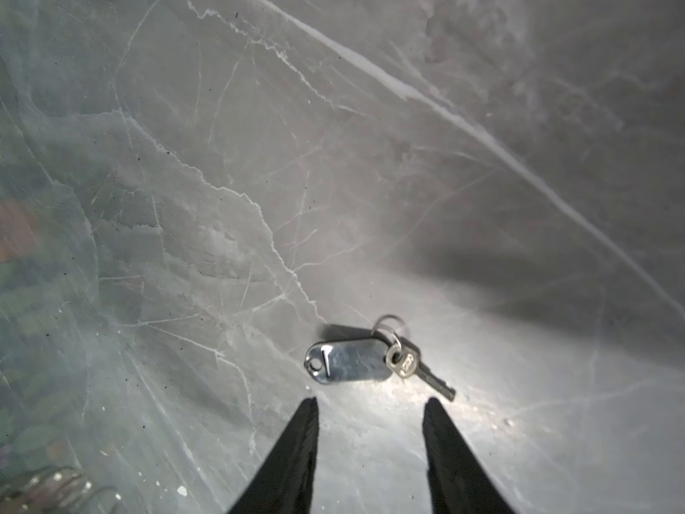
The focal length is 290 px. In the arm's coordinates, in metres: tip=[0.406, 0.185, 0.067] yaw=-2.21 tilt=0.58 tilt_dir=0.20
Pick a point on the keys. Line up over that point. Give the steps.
Keys: pixel (349, 360)
Where the gripper would land: (409, 350)
Gap right in the image ≈ -0.031 m
Gap up in the image ≈ -0.010 m
Image right, in the arm's axes = (cos(yaw), sin(yaw)) = (cos(-2.21), sin(-2.21)) = (-0.597, -0.803)
Image up, in the arm's axes = (-sin(yaw), cos(yaw)) = (0.803, -0.597)
Move = gap right × image right + gap up × image up = -0.031 × (-0.597, -0.803) + (-0.010) × (0.803, -0.597) = (0.010, 0.031) m
New position = tip + move = (0.406, 0.185) + (0.010, 0.031) = (0.416, 0.216) m
Length of the move = √(0.010² + 0.031²) = 0.033 m
Lined up to begin with (within 0.02 m)? 0.033 ≥ 0.02, so no
